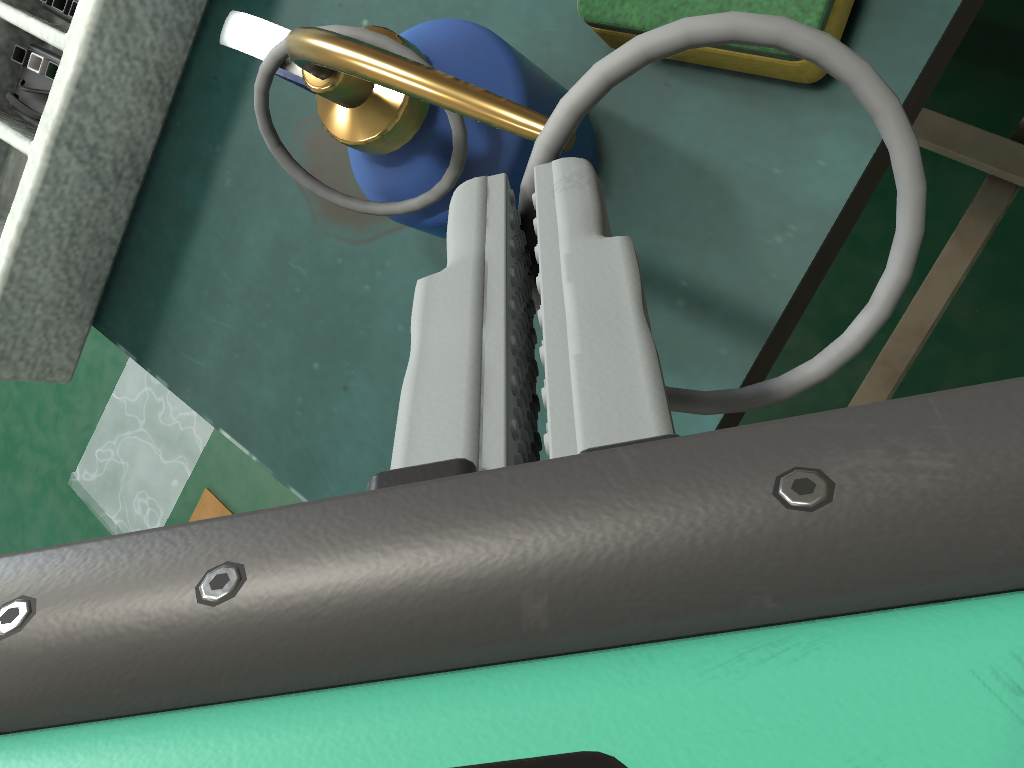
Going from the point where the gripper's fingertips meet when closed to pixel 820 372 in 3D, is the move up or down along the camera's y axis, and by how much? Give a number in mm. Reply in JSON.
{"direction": "down", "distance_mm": 28}

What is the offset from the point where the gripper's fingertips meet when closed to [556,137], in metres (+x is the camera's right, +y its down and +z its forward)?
(0.004, -0.012, -0.007)

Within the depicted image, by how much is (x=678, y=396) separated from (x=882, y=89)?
0.209 ft

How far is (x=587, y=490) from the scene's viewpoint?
0.252ft

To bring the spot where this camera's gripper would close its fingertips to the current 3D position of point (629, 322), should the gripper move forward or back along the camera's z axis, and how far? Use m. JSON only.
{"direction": "back", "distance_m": 0.048}

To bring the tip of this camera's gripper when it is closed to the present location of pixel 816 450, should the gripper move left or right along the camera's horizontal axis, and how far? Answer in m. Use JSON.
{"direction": "right", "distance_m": 0.022}

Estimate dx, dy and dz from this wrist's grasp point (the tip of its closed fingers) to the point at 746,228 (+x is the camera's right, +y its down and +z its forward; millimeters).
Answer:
(86, -29, 180)

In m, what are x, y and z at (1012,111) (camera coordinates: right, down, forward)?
(0.590, -0.321, 1.051)

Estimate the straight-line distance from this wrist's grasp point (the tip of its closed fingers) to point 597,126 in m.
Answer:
0.23

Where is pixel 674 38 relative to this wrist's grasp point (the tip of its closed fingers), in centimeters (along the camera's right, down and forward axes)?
(2.3, -2.7, -1.4)

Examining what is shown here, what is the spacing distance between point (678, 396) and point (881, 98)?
0.205 ft

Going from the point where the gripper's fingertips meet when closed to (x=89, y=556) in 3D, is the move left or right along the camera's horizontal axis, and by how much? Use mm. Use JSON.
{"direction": "left", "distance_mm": 44}

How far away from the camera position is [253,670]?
2.78 inches

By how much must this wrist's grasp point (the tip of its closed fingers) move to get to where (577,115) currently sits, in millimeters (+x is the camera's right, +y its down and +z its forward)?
(8, -16, -8)

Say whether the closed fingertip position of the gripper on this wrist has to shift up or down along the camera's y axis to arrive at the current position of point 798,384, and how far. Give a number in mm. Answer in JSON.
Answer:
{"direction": "down", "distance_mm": 31}

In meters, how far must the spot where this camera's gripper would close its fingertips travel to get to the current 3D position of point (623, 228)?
0.21

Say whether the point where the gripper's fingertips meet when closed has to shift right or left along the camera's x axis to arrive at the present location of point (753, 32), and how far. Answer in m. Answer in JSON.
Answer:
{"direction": "right", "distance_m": 0.036}

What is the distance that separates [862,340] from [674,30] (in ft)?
0.21

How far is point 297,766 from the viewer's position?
0.205 ft

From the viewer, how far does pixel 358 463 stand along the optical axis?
16.76 inches
